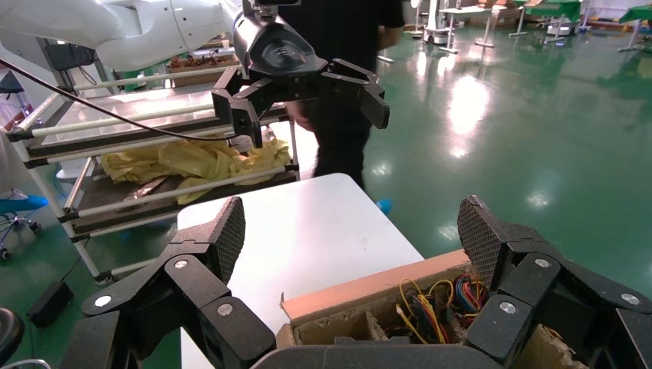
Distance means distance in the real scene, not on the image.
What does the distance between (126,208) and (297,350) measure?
1.745 meters

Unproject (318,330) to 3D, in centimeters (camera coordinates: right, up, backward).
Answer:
(-1.2, -16.9, -39.8)

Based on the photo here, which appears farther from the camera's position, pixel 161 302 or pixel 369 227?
pixel 369 227

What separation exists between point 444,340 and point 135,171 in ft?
5.559

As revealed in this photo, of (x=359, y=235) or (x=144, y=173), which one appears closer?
(x=359, y=235)

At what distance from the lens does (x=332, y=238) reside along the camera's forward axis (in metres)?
0.897

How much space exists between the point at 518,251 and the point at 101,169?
83.35 inches

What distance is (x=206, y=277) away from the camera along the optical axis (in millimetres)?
93

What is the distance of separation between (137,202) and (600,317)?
1718mm

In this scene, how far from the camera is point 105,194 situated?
5.232ft

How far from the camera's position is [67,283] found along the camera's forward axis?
5.822 feet

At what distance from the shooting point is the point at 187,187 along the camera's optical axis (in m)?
1.541

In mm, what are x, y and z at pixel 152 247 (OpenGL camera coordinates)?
(-1011, -340, -1919)

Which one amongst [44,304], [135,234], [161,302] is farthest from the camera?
[135,234]

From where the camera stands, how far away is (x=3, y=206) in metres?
2.108

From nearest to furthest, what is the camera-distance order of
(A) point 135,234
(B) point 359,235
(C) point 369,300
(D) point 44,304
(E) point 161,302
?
1. (E) point 161,302
2. (C) point 369,300
3. (B) point 359,235
4. (D) point 44,304
5. (A) point 135,234

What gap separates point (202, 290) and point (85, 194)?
6.235 ft

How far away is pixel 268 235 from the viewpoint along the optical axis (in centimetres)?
91.3

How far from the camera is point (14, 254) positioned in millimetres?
1983

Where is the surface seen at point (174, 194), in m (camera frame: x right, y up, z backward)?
(-0.701, -0.031, -1.519)

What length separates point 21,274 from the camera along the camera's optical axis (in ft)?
6.036

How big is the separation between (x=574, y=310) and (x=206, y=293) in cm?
9.9
